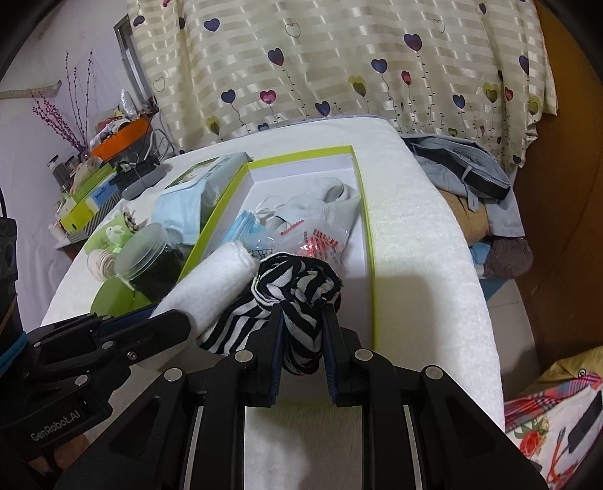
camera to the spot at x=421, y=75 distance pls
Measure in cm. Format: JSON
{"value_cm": 49.5}
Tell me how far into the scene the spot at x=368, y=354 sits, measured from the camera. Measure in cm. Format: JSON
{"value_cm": 7.8}
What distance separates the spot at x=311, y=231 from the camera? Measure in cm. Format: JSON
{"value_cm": 14.9}
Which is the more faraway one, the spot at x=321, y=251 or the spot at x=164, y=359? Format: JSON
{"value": "spot at x=321, y=251"}
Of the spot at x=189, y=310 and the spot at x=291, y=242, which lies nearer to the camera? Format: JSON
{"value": "spot at x=189, y=310"}
